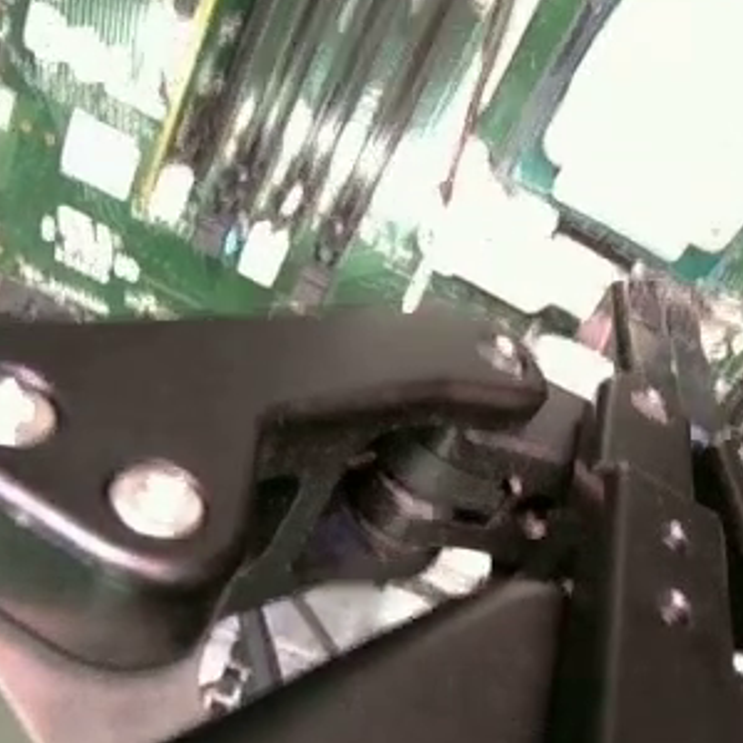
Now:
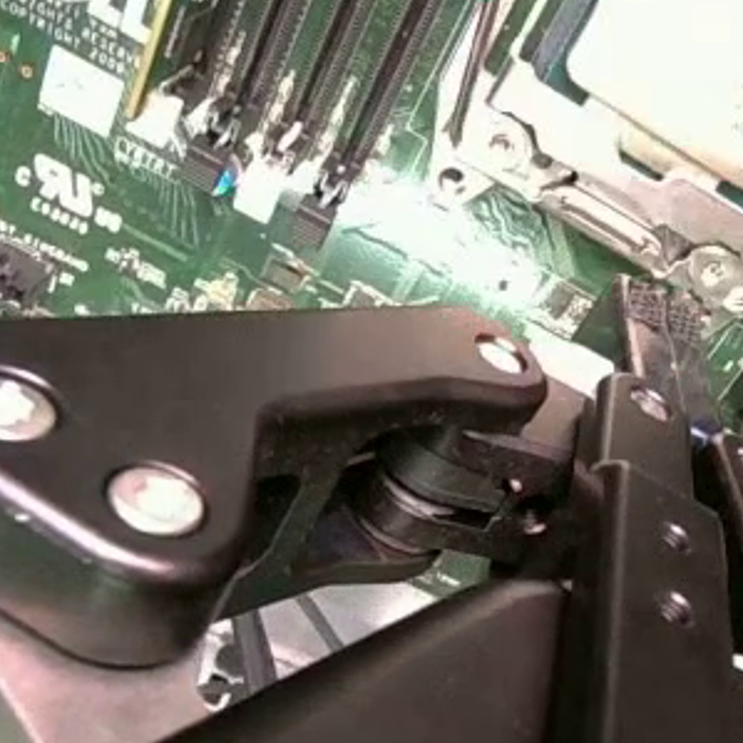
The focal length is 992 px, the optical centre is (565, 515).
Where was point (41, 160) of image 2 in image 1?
[64, 211]
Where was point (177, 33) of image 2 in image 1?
[187, 122]
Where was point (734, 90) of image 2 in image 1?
[698, 164]
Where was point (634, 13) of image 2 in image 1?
[605, 96]
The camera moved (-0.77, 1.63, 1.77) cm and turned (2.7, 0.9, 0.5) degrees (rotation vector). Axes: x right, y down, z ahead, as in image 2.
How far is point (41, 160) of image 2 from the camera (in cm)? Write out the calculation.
Same point in image 1: (64, 211)
Lens distortion: too large to triangulate
Depth by eye: about 18.6 cm
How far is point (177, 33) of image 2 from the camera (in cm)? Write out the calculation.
Same point in image 1: (187, 122)
Lens distortion: too large to triangulate
Depth by eye: about 15.1 cm
